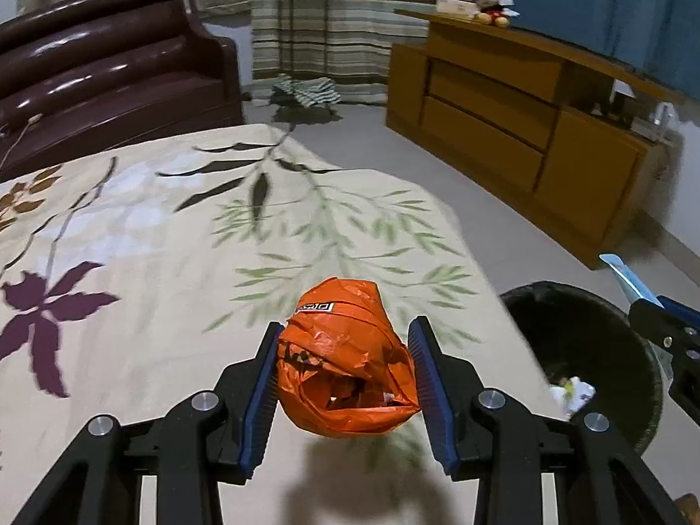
Operator: Looking at the picture, what's the actual width of the orange plastic wrapper near 343,366?
Robot: approx. 1.5 in
Operator: The floral bedspread near 103,283 or the orange plastic wrapper near 343,366, farther from camera?
Robot: the floral bedspread
